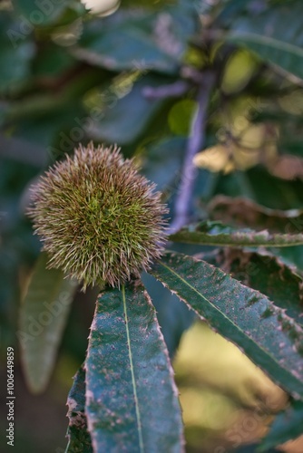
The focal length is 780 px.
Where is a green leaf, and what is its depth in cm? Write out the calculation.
Location: (131, 377)
Edges: (118, 290), (140, 451)
Size in the image = √((140 − 118)² + (451 − 290)²) = 162 px
Physical size ≈ 6.5 cm
Distance = focal length × physical size / size in the image = 780 × 6.5 / 162 = 31.3 cm
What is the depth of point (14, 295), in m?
0.60
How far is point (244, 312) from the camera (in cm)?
32.9
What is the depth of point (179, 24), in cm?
47.1
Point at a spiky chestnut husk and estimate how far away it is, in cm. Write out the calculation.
Location: (99, 216)
Edges: (59, 162), (139, 273)
Size in the image = √((139 − 59)² + (273 − 162)²) = 137 px
Physical size ≈ 6.1 cm
Distance = focal length × physical size / size in the image = 780 × 6.1 / 137 = 34.7 cm
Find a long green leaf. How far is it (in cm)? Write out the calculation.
Location: (43, 322)
Edges: (33, 392), (45, 255)
Size in the image = √((45 − 33)² + (392 − 255)²) = 138 px
Physical size ≈ 7.8 cm
Distance = focal length × physical size / size in the image = 780 × 7.8 / 138 = 44.1 cm
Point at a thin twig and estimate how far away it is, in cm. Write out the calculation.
Location: (191, 152)
Edges: (177, 230), (210, 71)
Size in the image = √((210 − 177)² + (230 − 71)²) = 162 px
Physical size ≈ 9.1 cm
Distance = focal length × physical size / size in the image = 780 × 9.1 / 162 = 43.8 cm
